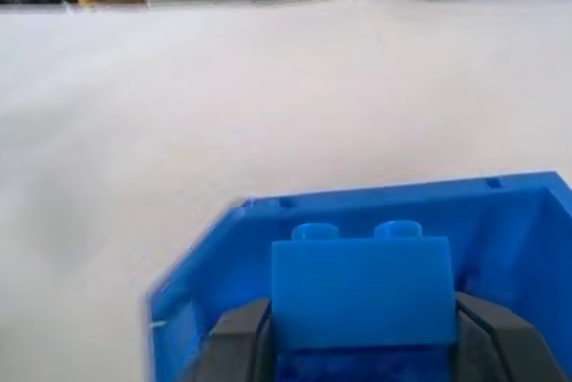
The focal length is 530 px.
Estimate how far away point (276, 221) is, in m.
0.194
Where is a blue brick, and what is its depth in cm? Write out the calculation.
Location: (362, 291)
Edges: (271, 294), (452, 288)
Size in the image = sqrt((452 - 271)^2 + (294 - 288)^2) = 181 px
Physical size: about 3.2 cm
Distance = focal length * physical size / size in the image = 530 * 3.2 / 181 = 9.4 cm
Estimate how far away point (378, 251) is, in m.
0.097
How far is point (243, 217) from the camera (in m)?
0.188
